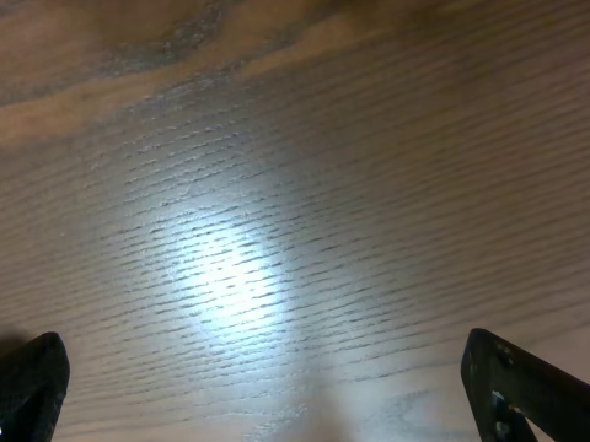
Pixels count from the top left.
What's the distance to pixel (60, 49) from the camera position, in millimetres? 139
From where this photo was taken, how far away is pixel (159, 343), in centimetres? 19.7
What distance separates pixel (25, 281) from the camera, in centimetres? 17.8
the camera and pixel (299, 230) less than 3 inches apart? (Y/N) N
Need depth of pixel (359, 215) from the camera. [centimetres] 17.5
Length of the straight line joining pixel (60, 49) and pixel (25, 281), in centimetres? 10.9
